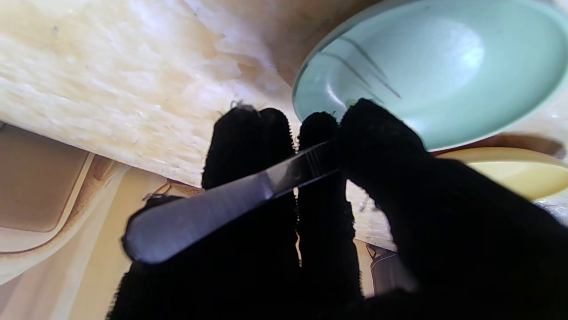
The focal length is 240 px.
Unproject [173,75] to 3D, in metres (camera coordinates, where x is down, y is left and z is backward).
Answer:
(-0.052, 0.063, -0.152)

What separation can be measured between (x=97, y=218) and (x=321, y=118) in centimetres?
31.4

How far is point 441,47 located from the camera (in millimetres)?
95

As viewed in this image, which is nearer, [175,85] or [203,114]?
[175,85]

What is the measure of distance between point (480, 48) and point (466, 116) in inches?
1.54

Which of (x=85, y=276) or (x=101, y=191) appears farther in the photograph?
(x=101, y=191)

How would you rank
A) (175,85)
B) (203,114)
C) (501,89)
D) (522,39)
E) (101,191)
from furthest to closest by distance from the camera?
1. (101,191)
2. (203,114)
3. (175,85)
4. (501,89)
5. (522,39)

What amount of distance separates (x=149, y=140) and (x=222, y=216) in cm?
22.8

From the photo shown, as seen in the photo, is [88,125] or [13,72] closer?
[13,72]

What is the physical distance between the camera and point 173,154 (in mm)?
286

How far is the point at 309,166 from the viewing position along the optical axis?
0.281 feet

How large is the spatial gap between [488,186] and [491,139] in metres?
0.141

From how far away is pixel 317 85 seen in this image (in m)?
0.118

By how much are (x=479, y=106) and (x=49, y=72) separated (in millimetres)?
265

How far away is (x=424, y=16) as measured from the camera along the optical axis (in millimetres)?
83

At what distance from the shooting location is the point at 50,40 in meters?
0.139

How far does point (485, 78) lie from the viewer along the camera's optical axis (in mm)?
101

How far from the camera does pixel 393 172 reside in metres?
0.064

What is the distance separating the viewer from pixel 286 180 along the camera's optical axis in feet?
0.265

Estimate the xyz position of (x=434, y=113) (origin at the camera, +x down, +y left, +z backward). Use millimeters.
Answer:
(-24, -86, -128)

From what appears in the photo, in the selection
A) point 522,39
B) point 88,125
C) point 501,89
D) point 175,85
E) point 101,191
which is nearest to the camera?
point 522,39

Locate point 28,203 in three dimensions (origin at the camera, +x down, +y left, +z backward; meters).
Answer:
(0.047, 0.258, -0.251)

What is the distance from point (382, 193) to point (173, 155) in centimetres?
26.5
